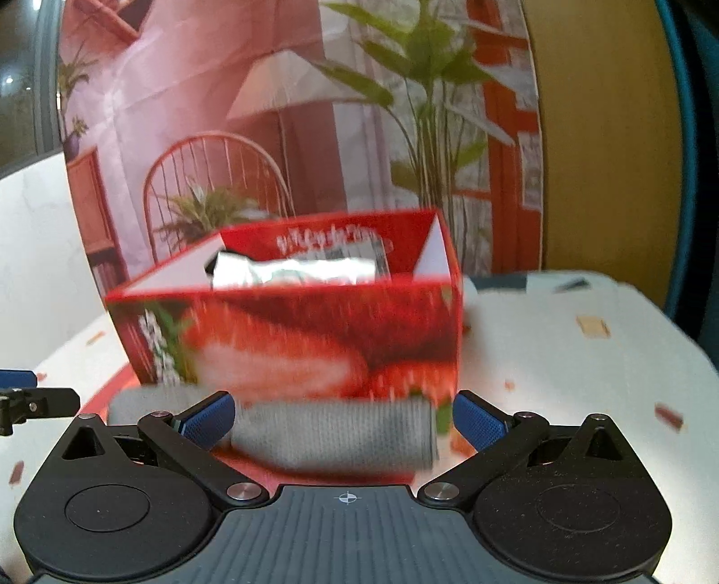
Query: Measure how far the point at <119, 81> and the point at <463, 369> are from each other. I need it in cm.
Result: About 99.5 cm.
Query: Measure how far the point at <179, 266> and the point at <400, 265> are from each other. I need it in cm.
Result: About 27.2 cm.
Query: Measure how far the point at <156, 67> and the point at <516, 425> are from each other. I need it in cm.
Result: About 91.8 cm.
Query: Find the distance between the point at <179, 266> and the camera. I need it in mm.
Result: About 366 mm.
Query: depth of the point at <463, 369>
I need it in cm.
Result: About 31.2 cm.
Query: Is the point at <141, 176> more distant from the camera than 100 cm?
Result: No.
